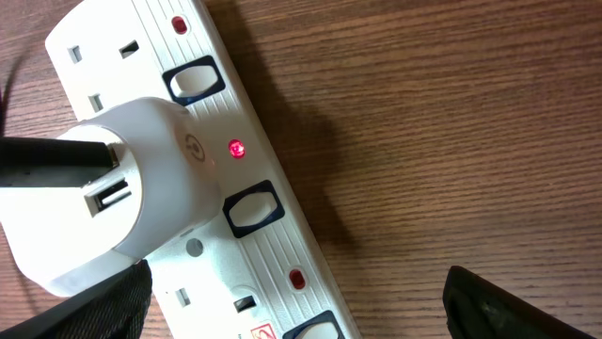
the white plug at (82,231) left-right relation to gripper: left
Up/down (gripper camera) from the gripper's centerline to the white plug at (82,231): up
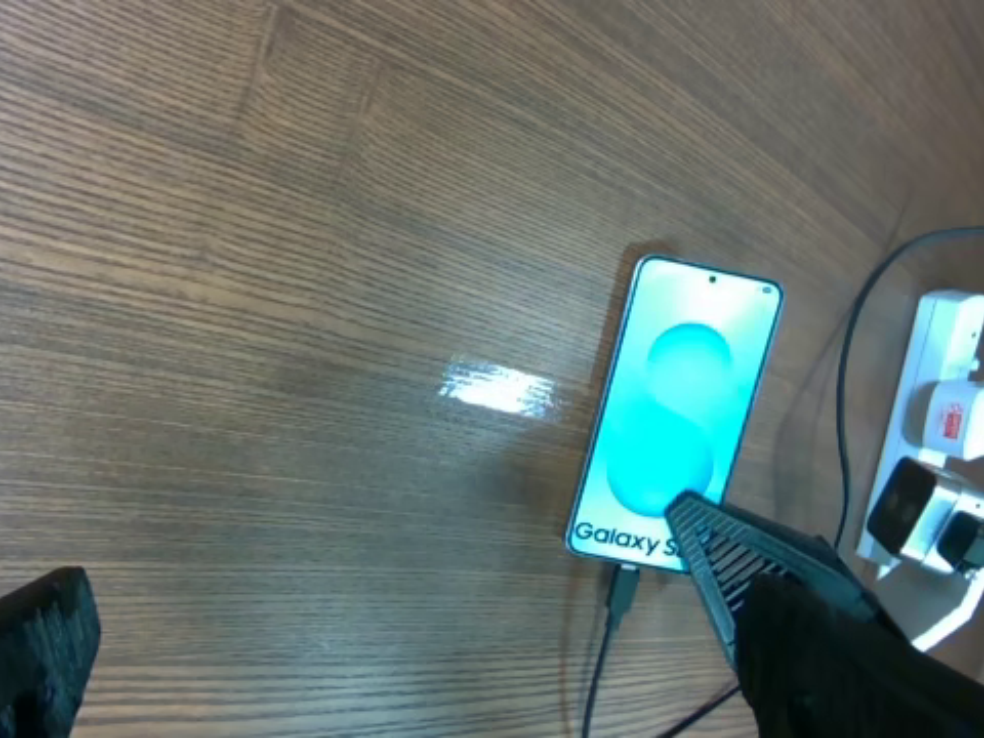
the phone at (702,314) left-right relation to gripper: right
